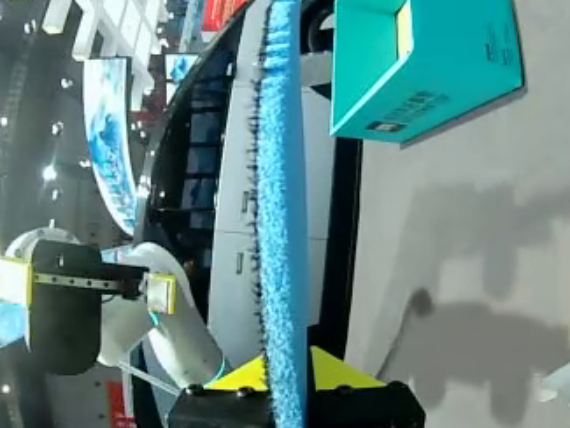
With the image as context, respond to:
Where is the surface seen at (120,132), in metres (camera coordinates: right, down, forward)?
(-2.868, -1.416, 5.927)

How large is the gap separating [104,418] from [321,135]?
22.039 ft

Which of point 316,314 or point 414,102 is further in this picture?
point 316,314

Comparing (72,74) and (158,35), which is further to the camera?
(158,35)

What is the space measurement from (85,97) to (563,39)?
706.2 centimetres

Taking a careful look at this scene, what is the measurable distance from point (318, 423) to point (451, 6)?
0.384 meters

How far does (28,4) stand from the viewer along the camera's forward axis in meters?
4.215

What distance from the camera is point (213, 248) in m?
2.497

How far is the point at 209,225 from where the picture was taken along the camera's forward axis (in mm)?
2644

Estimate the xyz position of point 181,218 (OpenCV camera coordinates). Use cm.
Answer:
(-75.1, 3.0, 263.6)

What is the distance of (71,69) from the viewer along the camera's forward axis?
5494 millimetres

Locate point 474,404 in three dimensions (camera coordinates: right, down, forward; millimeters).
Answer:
(224, 227, 359)

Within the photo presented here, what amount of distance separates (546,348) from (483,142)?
255 mm

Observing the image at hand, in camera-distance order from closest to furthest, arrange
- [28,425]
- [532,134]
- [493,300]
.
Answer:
[532,134], [493,300], [28,425]

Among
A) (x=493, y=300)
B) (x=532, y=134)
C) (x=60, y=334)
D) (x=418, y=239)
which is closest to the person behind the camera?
(x=60, y=334)

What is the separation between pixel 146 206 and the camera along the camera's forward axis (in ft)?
8.230

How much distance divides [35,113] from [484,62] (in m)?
6.520

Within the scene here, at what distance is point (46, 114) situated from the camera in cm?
519.8

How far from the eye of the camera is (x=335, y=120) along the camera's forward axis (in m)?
0.642

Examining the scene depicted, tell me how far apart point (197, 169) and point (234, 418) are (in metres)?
2.667

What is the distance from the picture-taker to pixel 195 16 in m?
6.113

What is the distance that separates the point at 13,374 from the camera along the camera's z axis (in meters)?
4.576
